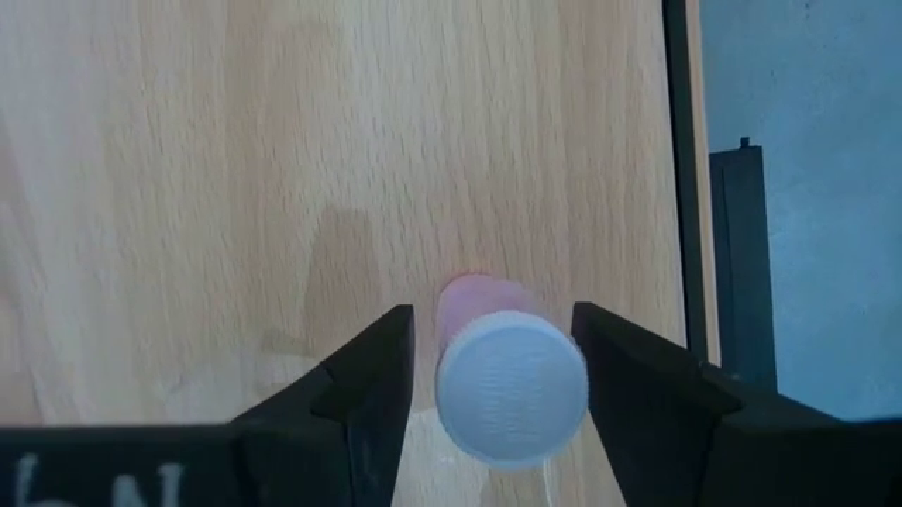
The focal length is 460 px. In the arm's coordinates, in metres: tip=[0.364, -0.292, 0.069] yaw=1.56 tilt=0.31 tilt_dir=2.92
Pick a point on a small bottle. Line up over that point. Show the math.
Small bottle: at (512, 379)
Where the gripper would land: (493, 324)
Gap right in the image ≈ -0.003 m
Gap up in the image ≈ -0.001 m
Image right, in the arm's axes = (cos(yaw), sin(yaw)) = (cos(1.56), sin(1.56)) = (0.011, 1.000)
Image up, in the arm's axes = (-sin(yaw), cos(yaw)) = (-1.000, 0.011)
Move = gap right × image right + gap up × image up = -0.003 × (0.011, 1.000) + (-0.001) × (-1.000, 0.011) = (0.001, -0.003) m
Target = tip + move = (0.364, -0.292) + (0.001, -0.003) = (0.365, -0.295) m
Length of the move = √(0.001² + (-0.003)²) = 0.003 m
Lined up to begin with (within 0.02 m)? 0.003 < 0.02, so yes
